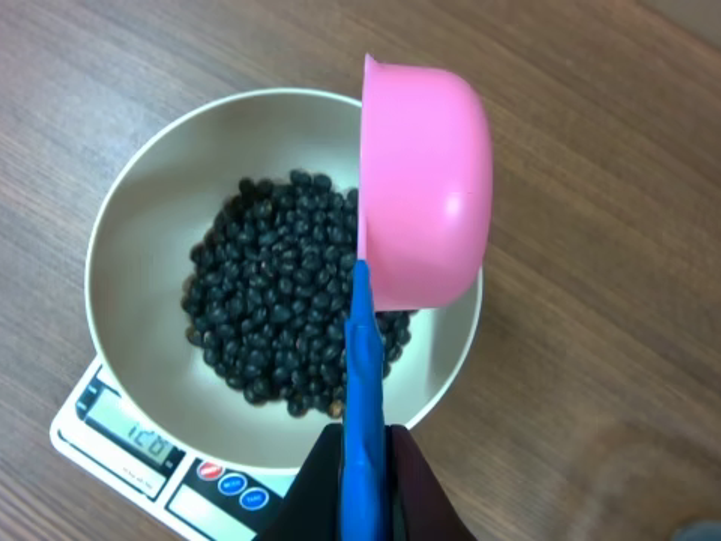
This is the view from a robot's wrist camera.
As far as I can tell, the point at (515, 185) is 13.0 inches from the camera.
The distance between the lens and the point at (518, 152) is 13.2 inches.
The point at (6, 319) lies at a distance from the point at (229, 151) of about 7.2 inches.
As far as I can tell, the point at (6, 319) is 11.7 inches from the camera.
